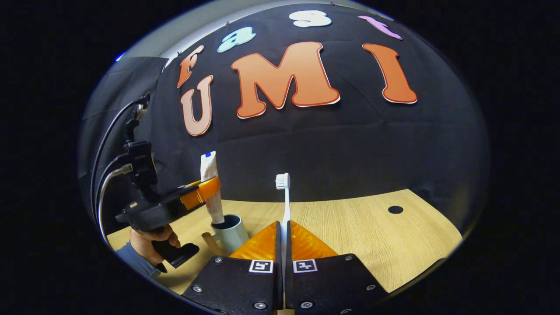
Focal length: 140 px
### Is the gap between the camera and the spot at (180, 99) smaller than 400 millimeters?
No

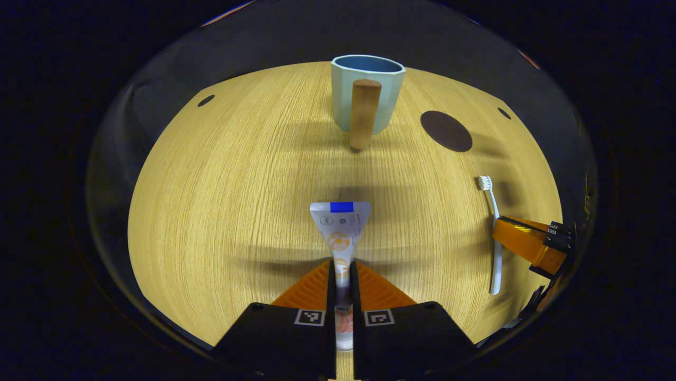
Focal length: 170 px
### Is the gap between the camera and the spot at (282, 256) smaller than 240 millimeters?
Yes

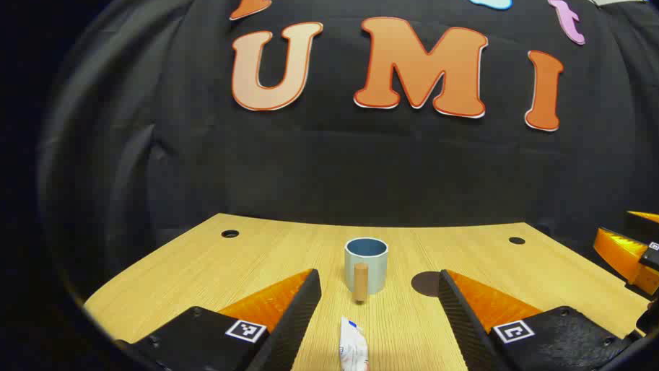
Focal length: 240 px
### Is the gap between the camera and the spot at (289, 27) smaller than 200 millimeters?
No

